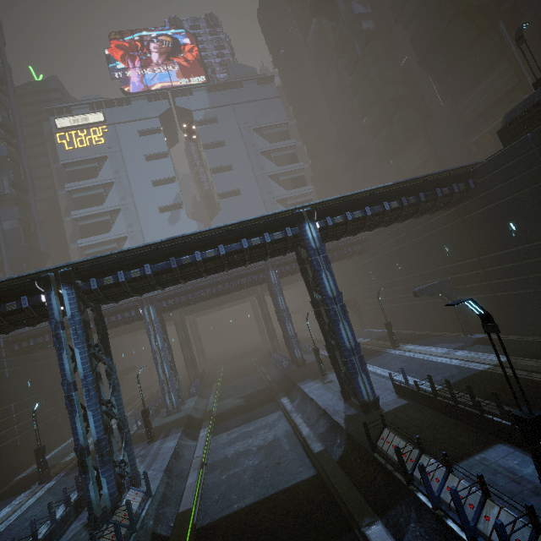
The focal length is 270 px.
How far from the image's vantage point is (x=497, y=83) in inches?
1126

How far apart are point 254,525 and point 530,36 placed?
43.1m

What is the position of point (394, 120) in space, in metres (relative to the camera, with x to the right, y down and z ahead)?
(18.43, -22.33, 40.25)

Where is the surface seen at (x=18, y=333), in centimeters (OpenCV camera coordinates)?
(-2383, 595, 2555)

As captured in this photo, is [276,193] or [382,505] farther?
[276,193]

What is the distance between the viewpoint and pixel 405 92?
39.8m

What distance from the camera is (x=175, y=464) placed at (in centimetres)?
1703

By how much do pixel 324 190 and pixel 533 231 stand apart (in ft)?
174

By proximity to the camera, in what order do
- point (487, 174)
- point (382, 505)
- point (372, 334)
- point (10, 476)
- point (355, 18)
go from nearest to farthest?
point (382, 505)
point (487, 174)
point (10, 476)
point (372, 334)
point (355, 18)

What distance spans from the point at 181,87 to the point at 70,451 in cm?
6856

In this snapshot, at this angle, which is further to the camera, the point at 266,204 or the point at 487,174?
the point at 266,204

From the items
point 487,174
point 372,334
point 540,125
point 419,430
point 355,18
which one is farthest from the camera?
point 355,18

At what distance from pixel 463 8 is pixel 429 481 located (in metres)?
40.3

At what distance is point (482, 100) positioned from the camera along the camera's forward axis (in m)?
30.4

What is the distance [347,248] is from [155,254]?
23.9 m

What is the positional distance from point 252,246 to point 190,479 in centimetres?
1308

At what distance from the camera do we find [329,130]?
63.2 meters

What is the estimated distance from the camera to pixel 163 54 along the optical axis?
62375mm

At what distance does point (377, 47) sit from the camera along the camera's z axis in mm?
39469

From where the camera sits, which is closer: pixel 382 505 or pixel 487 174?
pixel 382 505

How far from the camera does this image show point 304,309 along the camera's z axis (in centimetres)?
6881

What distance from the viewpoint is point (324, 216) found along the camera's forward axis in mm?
16516

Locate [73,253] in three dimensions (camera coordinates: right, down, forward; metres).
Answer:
(-39.84, -3.50, 54.59)
